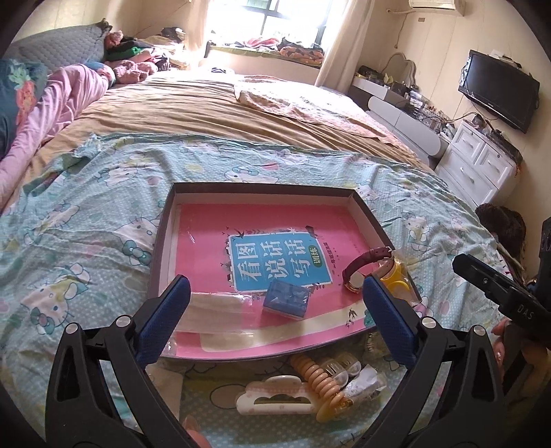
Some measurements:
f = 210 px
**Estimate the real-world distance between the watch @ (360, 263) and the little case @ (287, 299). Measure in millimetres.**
92mm

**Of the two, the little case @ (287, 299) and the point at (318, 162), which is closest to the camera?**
the little case @ (287, 299)

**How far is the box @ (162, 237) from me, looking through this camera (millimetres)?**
214mm

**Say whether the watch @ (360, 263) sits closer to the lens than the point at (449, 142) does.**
yes

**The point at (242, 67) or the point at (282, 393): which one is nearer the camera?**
the point at (282, 393)

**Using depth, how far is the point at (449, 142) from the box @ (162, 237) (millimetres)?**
1809mm

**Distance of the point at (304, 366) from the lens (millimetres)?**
154mm

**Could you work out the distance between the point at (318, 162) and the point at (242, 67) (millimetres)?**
2489mm

